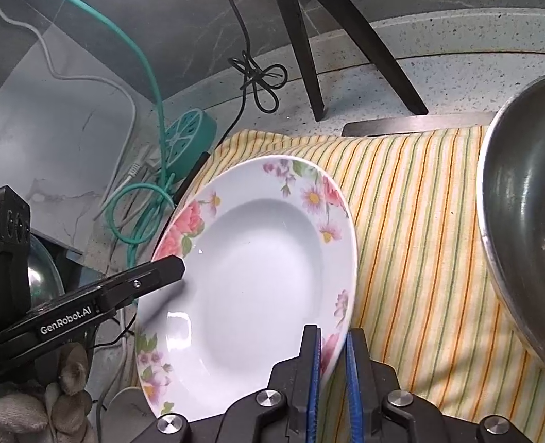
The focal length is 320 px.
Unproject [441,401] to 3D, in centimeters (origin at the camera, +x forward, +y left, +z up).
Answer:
(11.8, -7.9, -8.6)

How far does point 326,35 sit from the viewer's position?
0.311m

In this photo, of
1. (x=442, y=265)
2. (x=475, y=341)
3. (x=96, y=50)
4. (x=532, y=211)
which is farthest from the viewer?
(x=96, y=50)

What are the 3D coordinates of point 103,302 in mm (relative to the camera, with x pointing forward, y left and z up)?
(155, 96, -41)

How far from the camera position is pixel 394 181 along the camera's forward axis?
194 millimetres

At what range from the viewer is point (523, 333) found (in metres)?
0.066

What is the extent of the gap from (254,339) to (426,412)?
0.407ft

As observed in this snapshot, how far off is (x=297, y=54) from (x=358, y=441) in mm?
275

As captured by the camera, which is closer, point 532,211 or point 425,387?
point 532,211

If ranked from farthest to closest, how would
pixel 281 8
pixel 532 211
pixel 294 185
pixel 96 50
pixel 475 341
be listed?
1. pixel 96 50
2. pixel 281 8
3. pixel 294 185
4. pixel 475 341
5. pixel 532 211

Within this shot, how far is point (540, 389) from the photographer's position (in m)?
0.091

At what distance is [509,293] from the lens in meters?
0.073

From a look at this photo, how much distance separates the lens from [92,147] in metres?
0.457

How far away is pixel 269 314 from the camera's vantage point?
17.3 centimetres

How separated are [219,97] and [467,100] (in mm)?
349

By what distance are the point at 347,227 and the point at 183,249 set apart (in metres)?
0.139

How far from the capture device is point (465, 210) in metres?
0.157

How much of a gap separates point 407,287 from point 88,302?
176 millimetres

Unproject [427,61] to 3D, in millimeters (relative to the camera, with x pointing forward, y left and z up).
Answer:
(271, -151, 173)

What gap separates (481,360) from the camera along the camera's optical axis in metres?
0.116

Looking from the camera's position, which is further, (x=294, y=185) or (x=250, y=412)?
(x=294, y=185)

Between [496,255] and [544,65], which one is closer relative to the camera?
[496,255]
